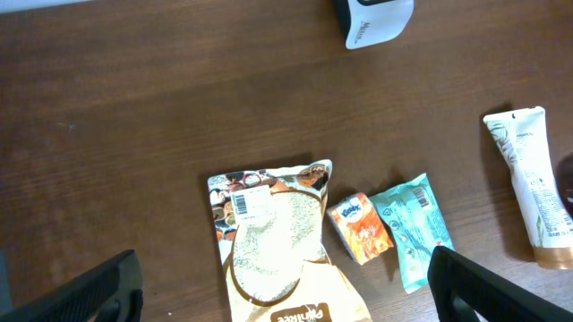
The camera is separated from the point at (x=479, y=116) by 422 mm.
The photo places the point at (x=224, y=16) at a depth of 409 mm.
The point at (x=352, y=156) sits 392 mm from the camera.
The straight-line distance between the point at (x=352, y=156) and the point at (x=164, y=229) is 257 mm.
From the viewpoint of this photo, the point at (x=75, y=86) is 372 mm away.
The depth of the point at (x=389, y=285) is 369 mm.
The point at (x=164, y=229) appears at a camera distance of 353 mm.
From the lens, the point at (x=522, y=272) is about 390 mm away.
